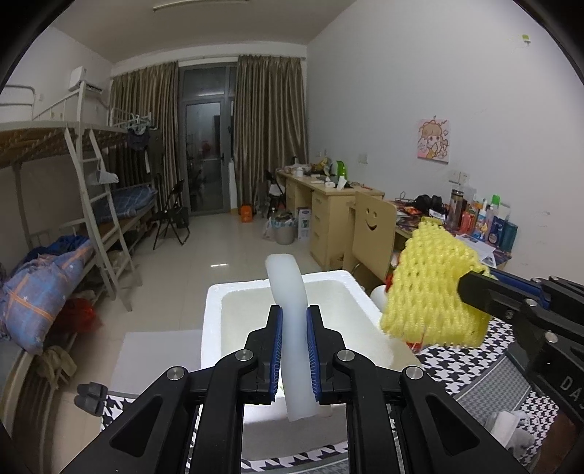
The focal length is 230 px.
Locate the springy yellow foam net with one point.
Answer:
[431,292]

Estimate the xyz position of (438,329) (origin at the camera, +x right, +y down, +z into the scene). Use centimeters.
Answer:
(7.8, 4.1, 9.8)

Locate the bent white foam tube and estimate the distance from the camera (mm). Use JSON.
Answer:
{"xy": [292, 328], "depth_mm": 126}

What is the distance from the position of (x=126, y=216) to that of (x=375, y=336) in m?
2.94

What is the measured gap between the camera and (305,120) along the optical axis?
10.789ft

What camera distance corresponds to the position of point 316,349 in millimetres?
86

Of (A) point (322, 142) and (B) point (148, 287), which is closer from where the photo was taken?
(B) point (148, 287)

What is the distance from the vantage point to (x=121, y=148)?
2.52m

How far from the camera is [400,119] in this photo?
144.9 centimetres

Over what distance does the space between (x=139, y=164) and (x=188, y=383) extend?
388.8 centimetres

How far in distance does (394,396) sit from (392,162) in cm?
199.1

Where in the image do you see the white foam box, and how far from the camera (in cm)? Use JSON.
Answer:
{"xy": [234, 303], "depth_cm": 25.3}

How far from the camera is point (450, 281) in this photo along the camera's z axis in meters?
0.11

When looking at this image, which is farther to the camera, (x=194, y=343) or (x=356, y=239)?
(x=356, y=239)

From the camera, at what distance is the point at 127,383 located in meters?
0.25

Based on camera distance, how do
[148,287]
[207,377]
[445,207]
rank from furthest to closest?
[148,287], [445,207], [207,377]

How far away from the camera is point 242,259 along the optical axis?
2.25m

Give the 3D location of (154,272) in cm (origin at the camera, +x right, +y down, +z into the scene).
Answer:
(-139.9, 18.5, 195.4)

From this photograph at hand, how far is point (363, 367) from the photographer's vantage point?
72mm

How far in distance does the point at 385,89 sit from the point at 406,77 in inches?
11.49
